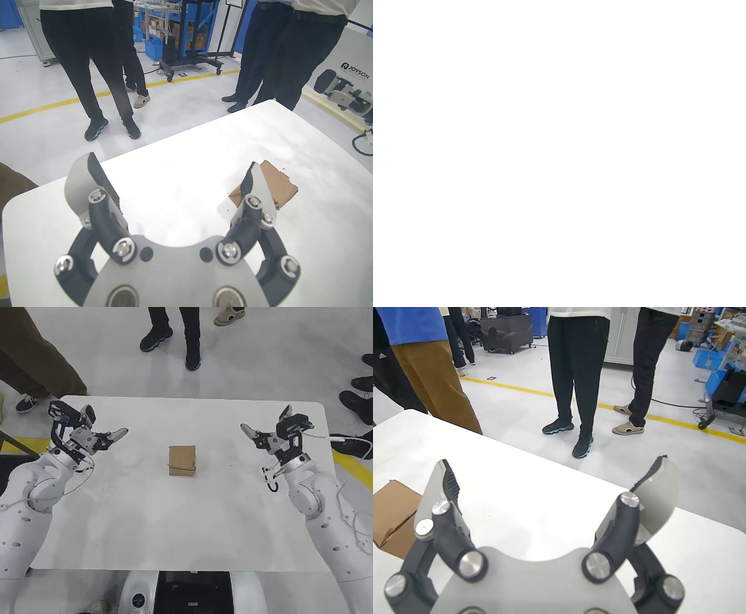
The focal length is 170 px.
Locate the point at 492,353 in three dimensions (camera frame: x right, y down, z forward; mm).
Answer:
(-1448, -2311, 3279)

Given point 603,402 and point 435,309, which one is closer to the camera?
point 435,309

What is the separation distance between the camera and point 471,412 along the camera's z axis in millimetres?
951

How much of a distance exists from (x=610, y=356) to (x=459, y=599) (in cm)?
315.6

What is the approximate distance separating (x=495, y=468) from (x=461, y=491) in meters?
0.085

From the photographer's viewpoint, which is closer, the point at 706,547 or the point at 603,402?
the point at 706,547

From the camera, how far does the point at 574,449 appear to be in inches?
49.42

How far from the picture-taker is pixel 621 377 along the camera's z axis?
2437 millimetres

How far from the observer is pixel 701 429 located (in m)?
1.570

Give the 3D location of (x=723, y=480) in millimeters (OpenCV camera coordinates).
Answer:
(1099, 137, 1161)

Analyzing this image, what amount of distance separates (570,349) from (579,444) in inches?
24.24

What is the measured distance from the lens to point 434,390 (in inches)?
29.23

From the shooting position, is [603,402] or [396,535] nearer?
[396,535]

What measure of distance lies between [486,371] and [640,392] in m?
2.366

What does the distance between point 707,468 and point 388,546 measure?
5.402 feet

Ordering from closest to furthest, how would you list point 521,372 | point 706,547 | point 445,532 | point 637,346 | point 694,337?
point 445,532
point 706,547
point 637,346
point 521,372
point 694,337

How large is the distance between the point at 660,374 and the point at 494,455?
124.55 inches

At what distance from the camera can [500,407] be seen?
5.657 feet

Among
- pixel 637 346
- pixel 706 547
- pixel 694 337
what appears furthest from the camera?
pixel 694 337

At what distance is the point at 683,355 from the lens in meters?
3.615

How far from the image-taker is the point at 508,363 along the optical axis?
2761 millimetres

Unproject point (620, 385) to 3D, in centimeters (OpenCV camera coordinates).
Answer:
(80.7, -99.9, 221.6)

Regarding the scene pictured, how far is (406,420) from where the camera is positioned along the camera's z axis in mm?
487
